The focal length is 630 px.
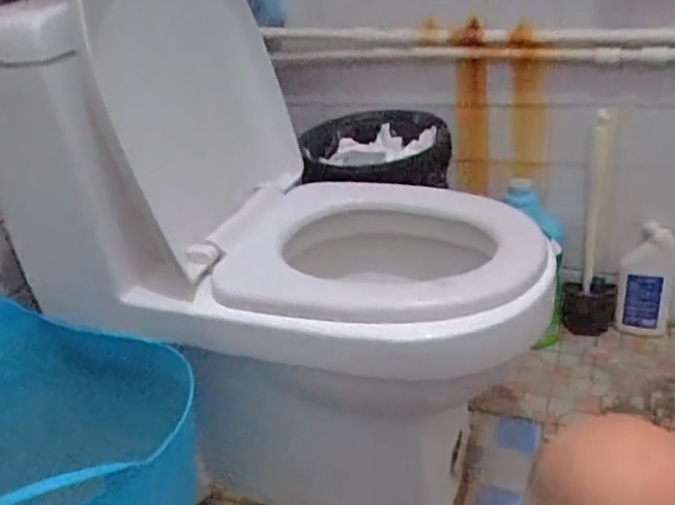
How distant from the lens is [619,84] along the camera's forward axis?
41.30 inches

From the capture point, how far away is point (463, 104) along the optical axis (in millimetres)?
1167

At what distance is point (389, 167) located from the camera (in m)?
1.048

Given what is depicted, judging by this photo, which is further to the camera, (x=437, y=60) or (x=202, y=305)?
(x=437, y=60)

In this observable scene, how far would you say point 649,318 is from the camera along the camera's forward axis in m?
1.194

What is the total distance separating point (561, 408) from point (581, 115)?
20.16 inches

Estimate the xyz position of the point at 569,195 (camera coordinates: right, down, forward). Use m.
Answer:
(0.419, -0.104, 1.136)

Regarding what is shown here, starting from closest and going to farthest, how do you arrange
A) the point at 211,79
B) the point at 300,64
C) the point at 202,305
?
the point at 202,305 → the point at 211,79 → the point at 300,64

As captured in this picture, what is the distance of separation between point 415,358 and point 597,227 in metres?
0.669

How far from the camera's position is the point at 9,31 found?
25.83 inches

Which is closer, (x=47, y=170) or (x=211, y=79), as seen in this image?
(x=47, y=170)

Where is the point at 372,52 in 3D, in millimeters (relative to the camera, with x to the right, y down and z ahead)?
(65, -375, 1178)

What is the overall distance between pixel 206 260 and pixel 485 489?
1.750 feet

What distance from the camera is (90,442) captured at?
955 mm

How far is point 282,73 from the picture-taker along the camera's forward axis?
1268 millimetres

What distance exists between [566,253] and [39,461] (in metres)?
0.961

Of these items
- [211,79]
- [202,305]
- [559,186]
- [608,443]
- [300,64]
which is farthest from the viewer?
[300,64]

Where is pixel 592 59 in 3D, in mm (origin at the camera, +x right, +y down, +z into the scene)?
(416, -315, 1027)

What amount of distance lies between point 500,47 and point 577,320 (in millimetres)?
543

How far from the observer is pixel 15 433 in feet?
2.979

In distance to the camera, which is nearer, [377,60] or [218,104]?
[218,104]

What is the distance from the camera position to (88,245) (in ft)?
2.560

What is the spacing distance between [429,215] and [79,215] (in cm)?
45.6
